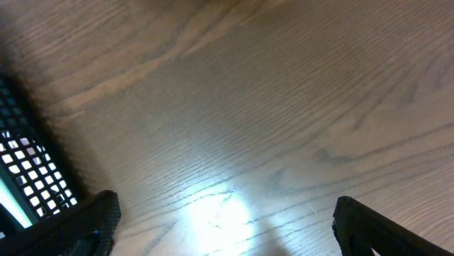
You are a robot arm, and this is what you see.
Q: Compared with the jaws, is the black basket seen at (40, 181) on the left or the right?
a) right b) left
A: b) left
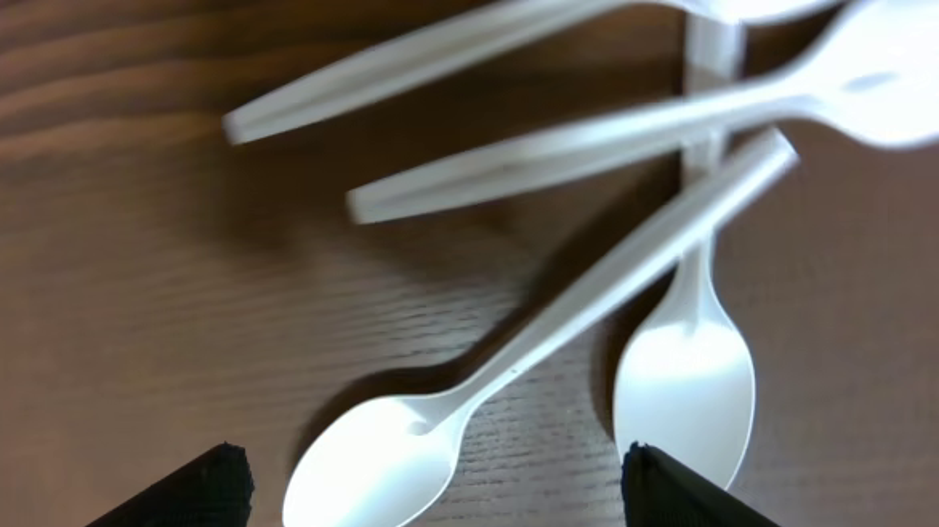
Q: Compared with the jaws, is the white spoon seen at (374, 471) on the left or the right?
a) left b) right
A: a) left
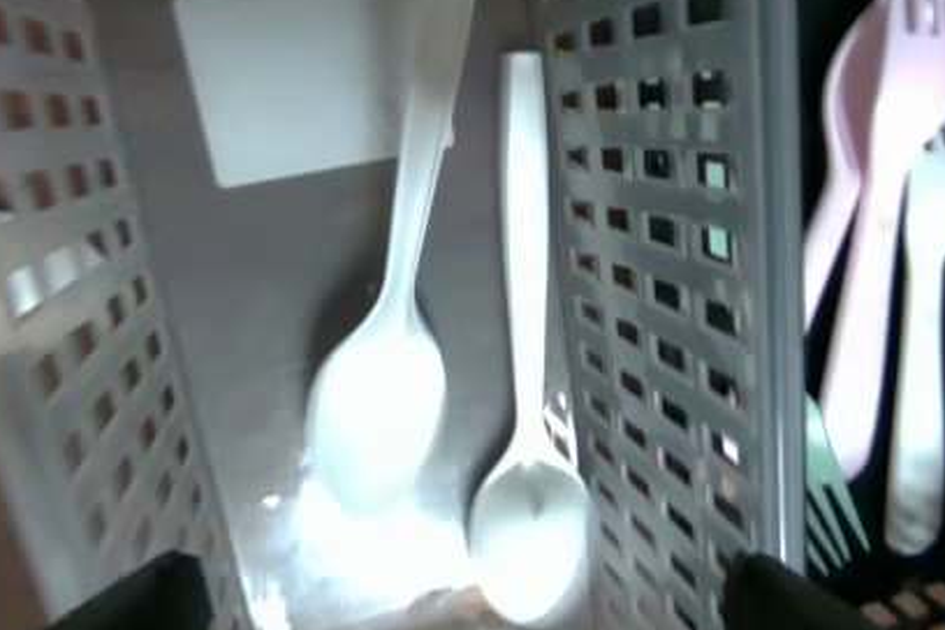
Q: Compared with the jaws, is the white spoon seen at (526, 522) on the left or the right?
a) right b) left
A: a) right
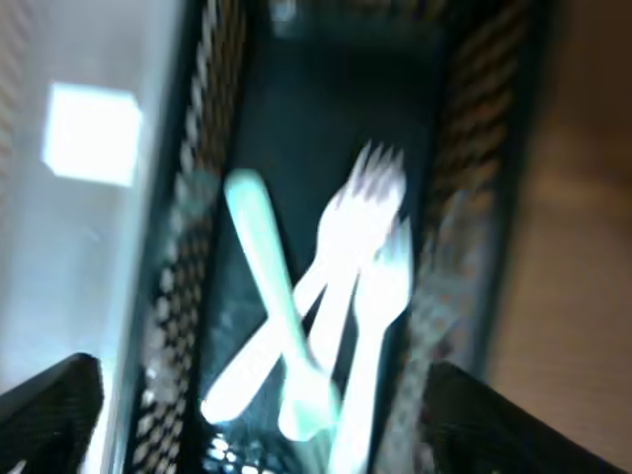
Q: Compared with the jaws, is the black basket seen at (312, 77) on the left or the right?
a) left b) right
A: b) right
